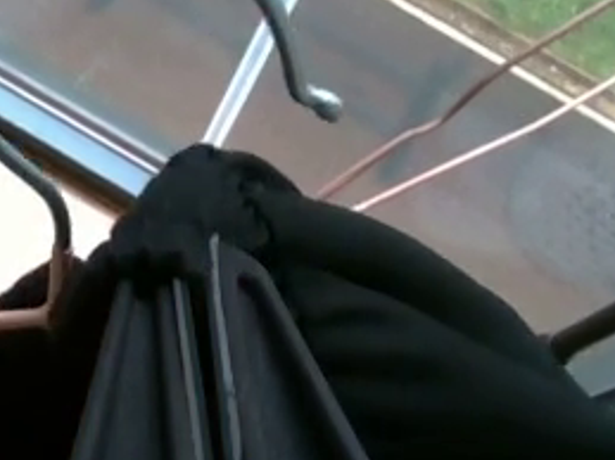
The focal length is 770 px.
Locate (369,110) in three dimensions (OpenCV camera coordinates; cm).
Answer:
(9.7, -20.5, 140.4)

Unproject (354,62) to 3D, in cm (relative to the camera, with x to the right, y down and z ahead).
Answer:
(6.9, -27.3, 133.7)

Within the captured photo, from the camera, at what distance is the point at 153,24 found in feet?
4.420

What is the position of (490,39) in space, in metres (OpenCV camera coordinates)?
(0.257, -0.278, 1.243)

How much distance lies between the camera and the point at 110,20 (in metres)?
1.360

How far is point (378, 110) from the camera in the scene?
1398 mm

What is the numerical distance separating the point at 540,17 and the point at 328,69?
325 mm

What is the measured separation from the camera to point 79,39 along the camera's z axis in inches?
55.73

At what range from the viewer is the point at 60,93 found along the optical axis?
1.534 meters

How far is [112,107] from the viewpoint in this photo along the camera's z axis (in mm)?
1538

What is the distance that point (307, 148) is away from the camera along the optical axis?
1.475m

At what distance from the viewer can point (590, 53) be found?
1247 mm

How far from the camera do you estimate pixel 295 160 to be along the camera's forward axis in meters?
1.502
